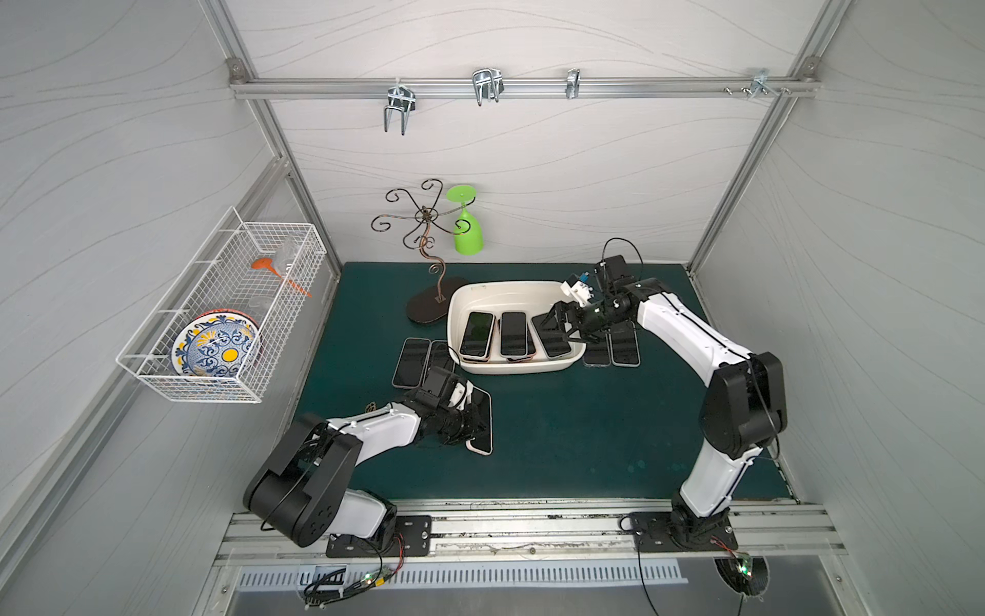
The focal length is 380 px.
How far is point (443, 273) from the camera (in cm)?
105.9
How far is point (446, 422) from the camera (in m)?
0.762
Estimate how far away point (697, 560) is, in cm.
72.7
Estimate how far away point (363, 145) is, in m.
0.948
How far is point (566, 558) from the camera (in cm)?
72.7
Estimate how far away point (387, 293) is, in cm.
115.0
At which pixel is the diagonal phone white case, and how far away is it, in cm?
(624, 351), 100.8 cm
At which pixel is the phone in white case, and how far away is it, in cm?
(592, 357), 101.2 cm
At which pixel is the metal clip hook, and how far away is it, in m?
(488, 82), 0.785 m
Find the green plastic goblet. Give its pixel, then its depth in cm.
(469, 236), 101.7 cm
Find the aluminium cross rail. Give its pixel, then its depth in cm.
(242, 88), 78.8 cm
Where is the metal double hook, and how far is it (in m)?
(398, 96), 0.799 m
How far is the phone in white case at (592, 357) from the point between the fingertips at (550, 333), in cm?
20.6
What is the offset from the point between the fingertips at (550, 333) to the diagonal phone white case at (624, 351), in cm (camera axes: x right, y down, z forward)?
21.6, 6.1, 13.6
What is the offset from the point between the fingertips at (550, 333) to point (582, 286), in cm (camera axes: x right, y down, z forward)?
6.7, -10.7, -3.4
